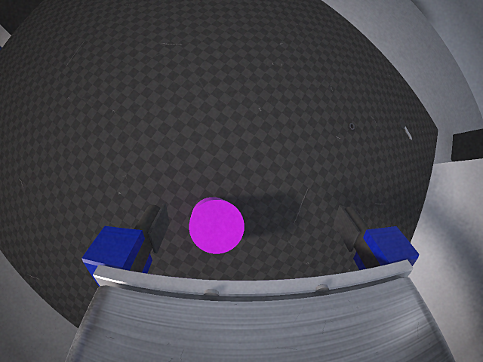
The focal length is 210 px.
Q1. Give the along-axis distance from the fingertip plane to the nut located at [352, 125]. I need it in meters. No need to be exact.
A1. About 0.19 meters.

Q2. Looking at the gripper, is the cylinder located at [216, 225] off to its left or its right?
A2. Left.

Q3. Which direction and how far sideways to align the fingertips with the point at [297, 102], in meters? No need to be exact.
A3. 0.07 meters right.

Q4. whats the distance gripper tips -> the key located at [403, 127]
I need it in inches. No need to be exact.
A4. About 15 inches.

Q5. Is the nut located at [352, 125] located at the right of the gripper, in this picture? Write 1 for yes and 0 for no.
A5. 1

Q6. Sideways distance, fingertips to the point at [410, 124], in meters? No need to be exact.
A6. 0.34 meters right.

